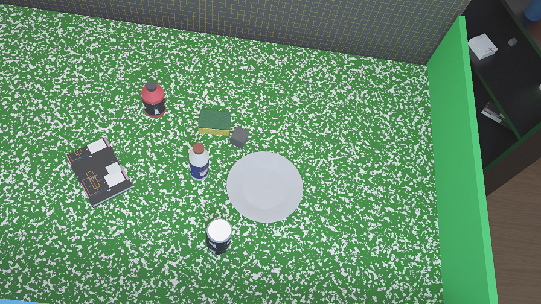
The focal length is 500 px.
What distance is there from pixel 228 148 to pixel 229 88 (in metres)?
0.219

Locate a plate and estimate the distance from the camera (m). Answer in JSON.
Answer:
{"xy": [264, 187], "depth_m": 1.473}

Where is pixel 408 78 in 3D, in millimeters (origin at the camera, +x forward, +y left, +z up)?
(1721, -477, 256)

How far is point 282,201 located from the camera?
57.42 inches

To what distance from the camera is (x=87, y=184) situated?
1.401 m

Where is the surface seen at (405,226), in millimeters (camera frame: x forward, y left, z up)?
(1474, -399, -221)

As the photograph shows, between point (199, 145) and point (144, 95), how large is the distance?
262mm

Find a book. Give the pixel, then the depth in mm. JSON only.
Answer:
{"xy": [99, 172], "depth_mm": 1421}

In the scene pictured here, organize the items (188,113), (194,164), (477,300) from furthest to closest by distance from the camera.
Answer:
(188,113), (194,164), (477,300)

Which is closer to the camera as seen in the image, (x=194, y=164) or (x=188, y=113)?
(x=194, y=164)

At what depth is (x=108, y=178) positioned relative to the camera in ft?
4.645

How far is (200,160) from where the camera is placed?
4.443ft

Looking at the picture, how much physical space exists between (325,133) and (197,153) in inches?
17.84

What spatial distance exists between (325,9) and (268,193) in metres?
0.624

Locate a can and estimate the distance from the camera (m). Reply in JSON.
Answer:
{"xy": [218, 236], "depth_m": 1.271}

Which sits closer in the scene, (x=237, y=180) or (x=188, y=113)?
(x=237, y=180)

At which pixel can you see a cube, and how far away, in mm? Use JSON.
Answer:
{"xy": [239, 137], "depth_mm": 1494}

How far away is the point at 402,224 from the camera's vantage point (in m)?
1.475

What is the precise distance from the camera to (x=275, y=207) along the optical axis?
144.9 centimetres

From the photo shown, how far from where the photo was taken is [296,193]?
1464mm

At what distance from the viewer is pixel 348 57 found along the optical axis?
5.680 feet
